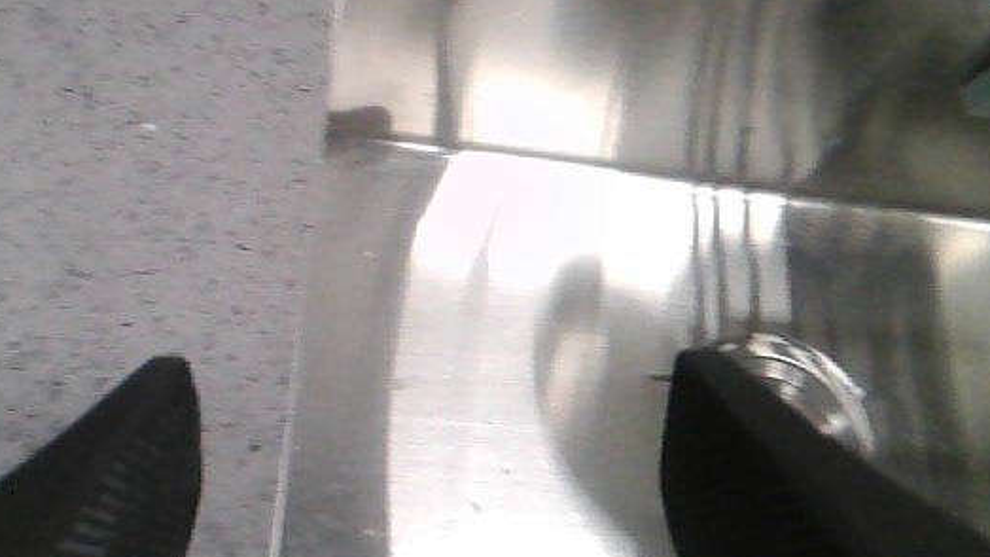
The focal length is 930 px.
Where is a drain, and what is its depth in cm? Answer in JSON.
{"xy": [809, 395], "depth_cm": 54.9}
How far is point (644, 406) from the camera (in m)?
0.509
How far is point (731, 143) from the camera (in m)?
0.554
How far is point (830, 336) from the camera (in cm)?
56.5
